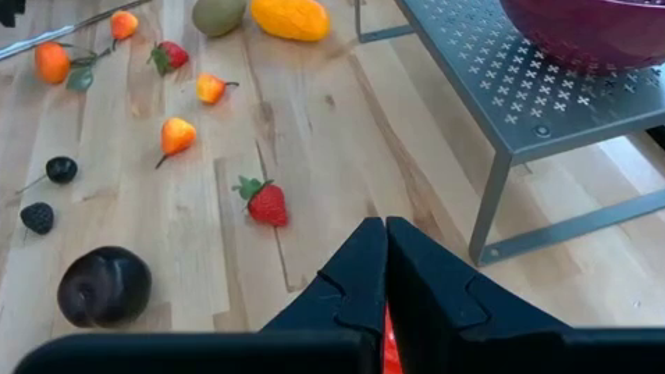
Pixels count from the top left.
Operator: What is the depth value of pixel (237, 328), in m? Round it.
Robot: 0.34 m
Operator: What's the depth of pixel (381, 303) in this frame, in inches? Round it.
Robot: 3 in
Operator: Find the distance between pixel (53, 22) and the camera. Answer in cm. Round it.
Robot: 61 cm
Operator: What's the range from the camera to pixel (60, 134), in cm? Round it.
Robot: 48 cm
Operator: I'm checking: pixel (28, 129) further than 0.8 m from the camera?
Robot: no
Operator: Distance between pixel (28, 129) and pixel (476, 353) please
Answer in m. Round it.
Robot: 0.55 m
